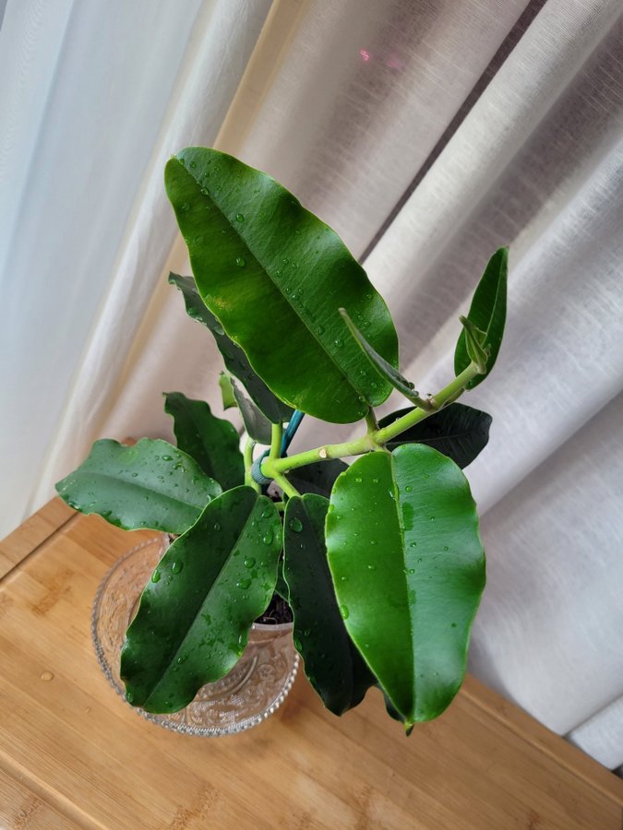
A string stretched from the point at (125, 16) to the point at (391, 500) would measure 28 centimetres.
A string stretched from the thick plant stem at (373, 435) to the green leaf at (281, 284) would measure 8 centimetres.
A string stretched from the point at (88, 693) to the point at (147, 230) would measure 30 centimetres.
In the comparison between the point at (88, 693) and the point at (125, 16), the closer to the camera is the point at (125, 16).
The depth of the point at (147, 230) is 52 centimetres.
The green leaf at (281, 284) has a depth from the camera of 37 centimetres.
